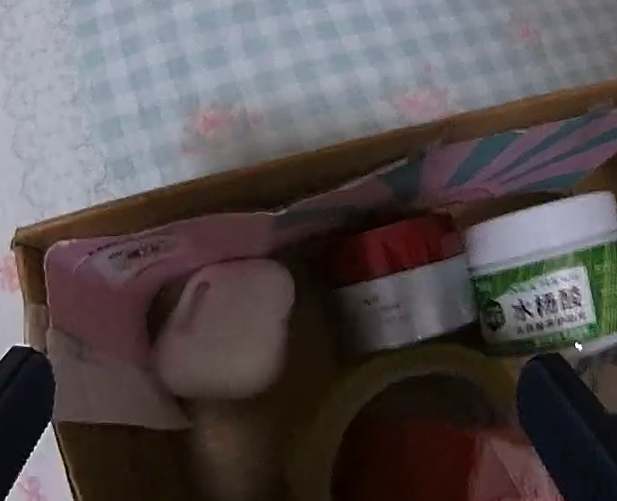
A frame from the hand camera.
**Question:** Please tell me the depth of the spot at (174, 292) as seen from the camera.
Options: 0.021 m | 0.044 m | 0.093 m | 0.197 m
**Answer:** 0.197 m

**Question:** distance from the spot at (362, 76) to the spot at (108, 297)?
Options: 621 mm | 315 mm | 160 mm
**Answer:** 160 mm

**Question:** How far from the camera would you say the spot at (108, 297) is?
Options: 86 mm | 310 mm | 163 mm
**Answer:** 163 mm

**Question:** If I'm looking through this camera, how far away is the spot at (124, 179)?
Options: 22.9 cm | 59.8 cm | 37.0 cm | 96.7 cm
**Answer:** 22.9 cm

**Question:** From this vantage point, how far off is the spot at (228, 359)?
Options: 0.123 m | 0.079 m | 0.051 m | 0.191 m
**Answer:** 0.191 m

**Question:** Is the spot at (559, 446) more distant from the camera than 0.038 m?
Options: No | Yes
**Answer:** Yes

